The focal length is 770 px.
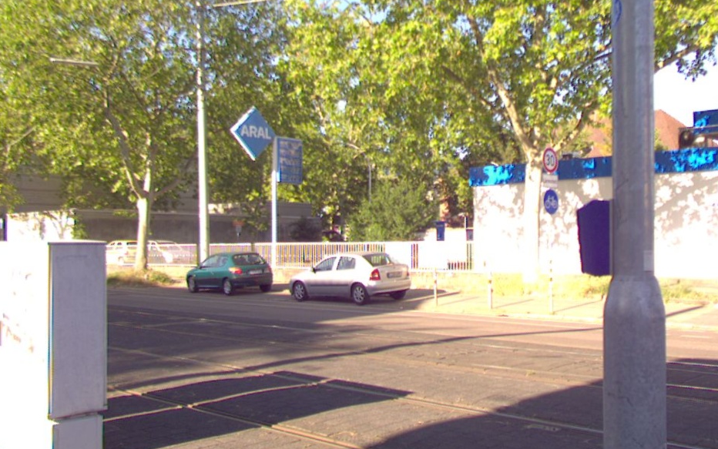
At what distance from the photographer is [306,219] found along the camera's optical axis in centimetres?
5961

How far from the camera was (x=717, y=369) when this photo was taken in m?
8.01

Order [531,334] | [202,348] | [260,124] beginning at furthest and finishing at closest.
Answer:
[260,124], [531,334], [202,348]

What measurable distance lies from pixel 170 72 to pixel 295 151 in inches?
240

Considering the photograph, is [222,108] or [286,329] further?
[222,108]

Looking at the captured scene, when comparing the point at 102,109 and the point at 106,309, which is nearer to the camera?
the point at 106,309

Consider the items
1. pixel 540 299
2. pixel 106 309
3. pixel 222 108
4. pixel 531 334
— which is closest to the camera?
pixel 106 309

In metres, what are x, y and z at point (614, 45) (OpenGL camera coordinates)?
(0.63, 0.43, -1.85)

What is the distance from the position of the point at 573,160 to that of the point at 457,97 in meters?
4.69

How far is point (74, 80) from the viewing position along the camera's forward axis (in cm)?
3046

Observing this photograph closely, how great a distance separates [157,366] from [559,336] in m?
6.11

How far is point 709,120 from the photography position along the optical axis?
72.5ft

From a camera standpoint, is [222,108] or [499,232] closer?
[499,232]

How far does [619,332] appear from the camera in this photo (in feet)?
44.2

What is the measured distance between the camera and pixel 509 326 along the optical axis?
47.0 ft

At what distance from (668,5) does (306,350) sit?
9.01 metres

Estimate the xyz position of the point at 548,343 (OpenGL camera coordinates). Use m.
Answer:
(2.70, -1.64, -10.64)

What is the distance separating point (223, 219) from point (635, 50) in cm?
5290

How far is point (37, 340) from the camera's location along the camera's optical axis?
4.87m

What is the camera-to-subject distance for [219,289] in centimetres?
2671

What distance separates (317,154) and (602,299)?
44.4 meters

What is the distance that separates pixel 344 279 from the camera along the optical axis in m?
21.8

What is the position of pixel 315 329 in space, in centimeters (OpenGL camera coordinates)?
(-70, -172, -1305)
